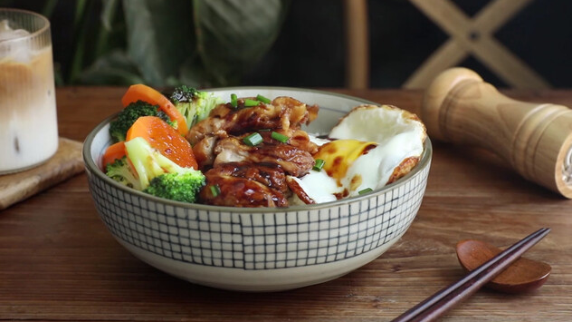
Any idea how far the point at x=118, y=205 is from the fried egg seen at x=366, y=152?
Approx. 14.9 cm.
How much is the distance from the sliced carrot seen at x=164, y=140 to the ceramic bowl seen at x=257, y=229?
Approx. 10.3 cm.
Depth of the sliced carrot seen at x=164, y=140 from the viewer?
Approx. 66.9 cm.
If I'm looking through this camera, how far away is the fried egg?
Approx. 66.6 cm.
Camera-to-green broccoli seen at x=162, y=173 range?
Approx. 63.1 cm.
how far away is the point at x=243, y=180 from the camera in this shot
Approx. 61.7 cm.
